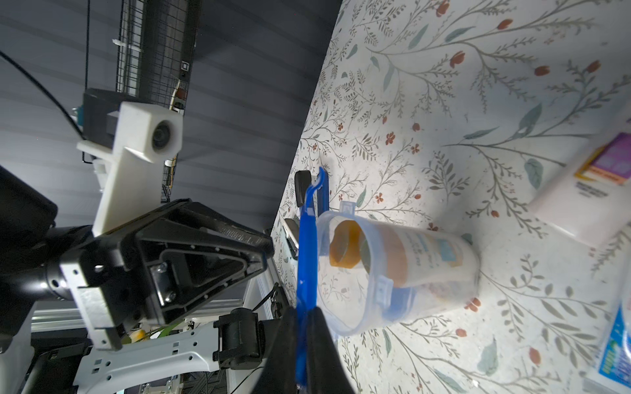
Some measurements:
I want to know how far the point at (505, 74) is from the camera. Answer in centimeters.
20.3 cm, roughly.
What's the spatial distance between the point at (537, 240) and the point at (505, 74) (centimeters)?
Roughly 14.0 cm.
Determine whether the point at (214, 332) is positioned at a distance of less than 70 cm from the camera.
yes
